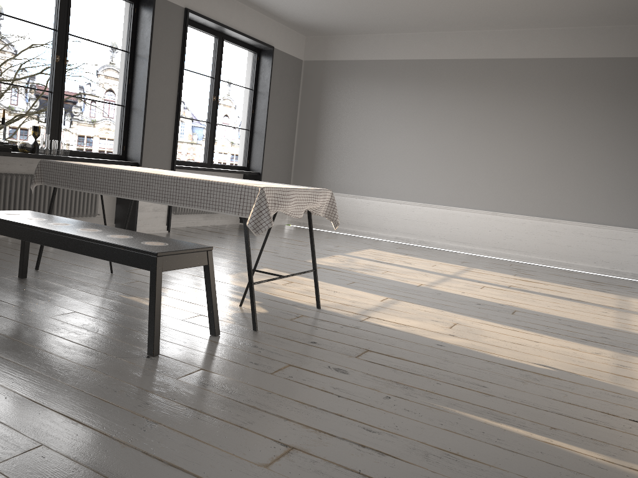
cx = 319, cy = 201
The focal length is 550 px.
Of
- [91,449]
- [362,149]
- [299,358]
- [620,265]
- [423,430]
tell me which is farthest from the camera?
[362,149]

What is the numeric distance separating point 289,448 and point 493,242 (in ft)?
19.9

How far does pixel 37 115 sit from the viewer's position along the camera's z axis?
37799 mm

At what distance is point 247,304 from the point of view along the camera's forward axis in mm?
3532

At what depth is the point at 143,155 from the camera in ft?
20.0

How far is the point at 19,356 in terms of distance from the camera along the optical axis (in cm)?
230

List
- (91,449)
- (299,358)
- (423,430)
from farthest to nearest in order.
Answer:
(299,358) → (423,430) → (91,449)

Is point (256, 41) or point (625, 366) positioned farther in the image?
point (256, 41)

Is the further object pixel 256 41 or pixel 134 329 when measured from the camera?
pixel 256 41

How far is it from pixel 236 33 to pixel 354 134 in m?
2.28

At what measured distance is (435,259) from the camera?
6484 millimetres

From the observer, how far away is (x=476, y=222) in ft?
24.4

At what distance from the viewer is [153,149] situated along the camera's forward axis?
6215 millimetres

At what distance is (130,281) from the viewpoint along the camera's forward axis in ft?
12.7

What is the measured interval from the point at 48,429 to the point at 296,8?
253 inches

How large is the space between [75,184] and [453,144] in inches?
209

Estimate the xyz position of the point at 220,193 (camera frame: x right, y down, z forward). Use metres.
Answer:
(-0.54, -0.04, 3.04)

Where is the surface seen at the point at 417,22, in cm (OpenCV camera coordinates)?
(131, -238, 734)

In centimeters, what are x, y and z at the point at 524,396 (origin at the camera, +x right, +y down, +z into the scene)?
(91, 86, 242)

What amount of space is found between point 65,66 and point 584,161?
597 cm

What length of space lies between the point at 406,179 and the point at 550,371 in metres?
5.24

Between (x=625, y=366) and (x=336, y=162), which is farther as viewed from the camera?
(x=336, y=162)

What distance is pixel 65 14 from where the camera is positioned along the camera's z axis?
5.31 m
